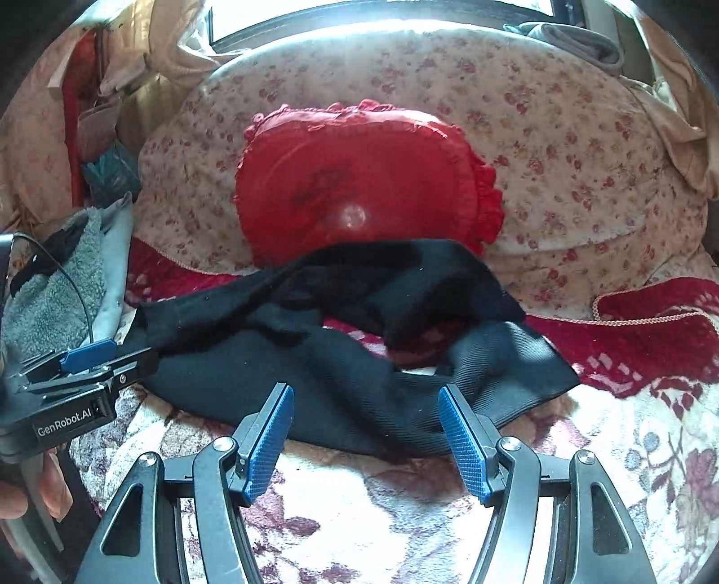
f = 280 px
[INFO] farthest of the point at x=230, y=344 and the point at x=163, y=384: The point at x=230, y=344.
[INFO] farthest of the point at x=368, y=540 and the point at x=386, y=267: The point at x=386, y=267.
[INFO] farthest of the point at x=195, y=192 and the point at x=350, y=354: The point at x=195, y=192.
[INFO] the point at x=364, y=287 camera range: 32.9 centimetres.
[INFO] distance the point at x=195, y=192 to the point at x=350, y=354: 58.9 centimetres.
[INFO] dist the point at x=364, y=287 to the point at x=163, y=384: 25.4 centimetres.
